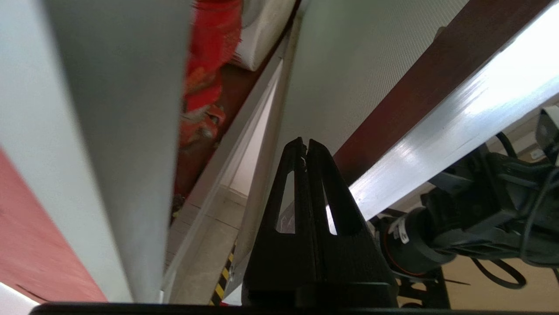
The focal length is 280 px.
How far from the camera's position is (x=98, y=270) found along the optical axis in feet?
0.505

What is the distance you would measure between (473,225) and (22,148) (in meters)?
0.327

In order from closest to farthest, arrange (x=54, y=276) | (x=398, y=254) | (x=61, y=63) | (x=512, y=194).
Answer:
1. (x=61, y=63)
2. (x=54, y=276)
3. (x=512, y=194)
4. (x=398, y=254)

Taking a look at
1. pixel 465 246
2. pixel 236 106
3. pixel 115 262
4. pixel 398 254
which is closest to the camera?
pixel 115 262

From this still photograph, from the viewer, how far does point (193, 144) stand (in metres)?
0.408

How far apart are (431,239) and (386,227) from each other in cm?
9.1

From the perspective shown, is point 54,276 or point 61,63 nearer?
point 61,63

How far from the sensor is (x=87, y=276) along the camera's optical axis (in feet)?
0.558

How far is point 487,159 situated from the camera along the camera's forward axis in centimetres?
27.2

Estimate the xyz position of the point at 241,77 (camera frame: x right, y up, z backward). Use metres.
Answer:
(-0.069, 0.152, -0.519)

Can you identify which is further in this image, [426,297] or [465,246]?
[426,297]

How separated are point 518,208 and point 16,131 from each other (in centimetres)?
36.5

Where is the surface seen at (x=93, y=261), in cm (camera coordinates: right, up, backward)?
(-9.5, -5.2, -14.4)

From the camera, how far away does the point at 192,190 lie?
37.2cm

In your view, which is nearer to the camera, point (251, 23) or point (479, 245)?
point (479, 245)

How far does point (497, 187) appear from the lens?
25.6cm

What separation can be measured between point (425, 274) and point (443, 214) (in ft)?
0.456

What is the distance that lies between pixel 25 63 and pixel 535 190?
14.41 inches

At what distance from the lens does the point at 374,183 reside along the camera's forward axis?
0.130 m

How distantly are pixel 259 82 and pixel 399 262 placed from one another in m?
0.382

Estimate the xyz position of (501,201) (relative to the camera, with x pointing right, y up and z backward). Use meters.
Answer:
(0.196, -0.037, -0.249)

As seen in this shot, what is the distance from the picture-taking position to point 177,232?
1.104ft

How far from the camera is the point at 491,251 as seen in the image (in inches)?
13.26
